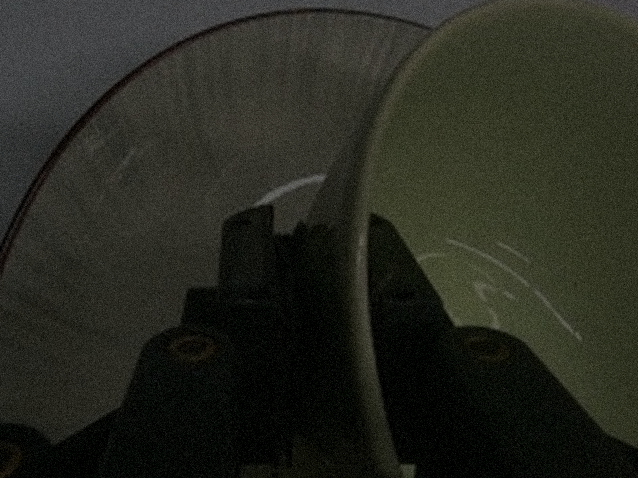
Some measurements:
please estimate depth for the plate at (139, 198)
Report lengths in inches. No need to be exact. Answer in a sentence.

From where the picture was taken, the plate at (139, 198) is about 5 in away.

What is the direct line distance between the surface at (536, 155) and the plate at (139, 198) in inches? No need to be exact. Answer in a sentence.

The real-world distance between the surface at (536, 155) and the plate at (139, 198) is approximately 4 in.

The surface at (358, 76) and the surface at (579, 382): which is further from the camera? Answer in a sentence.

Of the surface at (358, 76) and the surface at (579, 382), the camera is farther from the surface at (579, 382).

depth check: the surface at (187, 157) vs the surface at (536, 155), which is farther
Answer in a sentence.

In this photo, of the surface at (187, 157) and the surface at (536, 155), the more distant one is the surface at (536, 155).

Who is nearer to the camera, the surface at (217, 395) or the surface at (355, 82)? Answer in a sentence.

Looking at the surface at (217, 395) and the surface at (355, 82), what sits nearer the lens is the surface at (217, 395).

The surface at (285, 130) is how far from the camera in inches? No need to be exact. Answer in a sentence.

The camera sees the surface at (285, 130) at a depth of 6 in.

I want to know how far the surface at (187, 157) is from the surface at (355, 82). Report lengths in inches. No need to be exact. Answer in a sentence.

The estimated distance from the surface at (355, 82) to the surface at (187, 157) is 2 in.

